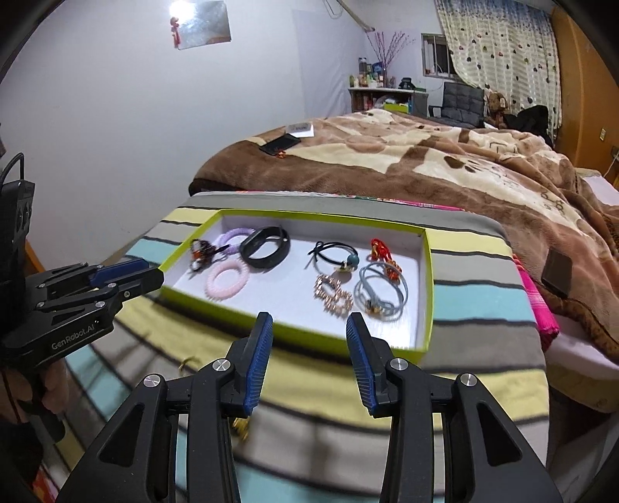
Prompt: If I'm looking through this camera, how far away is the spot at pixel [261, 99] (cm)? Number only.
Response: 146.3

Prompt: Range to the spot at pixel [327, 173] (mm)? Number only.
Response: 580

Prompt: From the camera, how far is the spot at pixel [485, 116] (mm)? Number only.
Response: 1431

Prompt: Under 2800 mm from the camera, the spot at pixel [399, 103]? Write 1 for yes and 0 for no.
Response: 1

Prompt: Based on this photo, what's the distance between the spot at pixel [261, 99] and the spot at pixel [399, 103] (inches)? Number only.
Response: 53.2

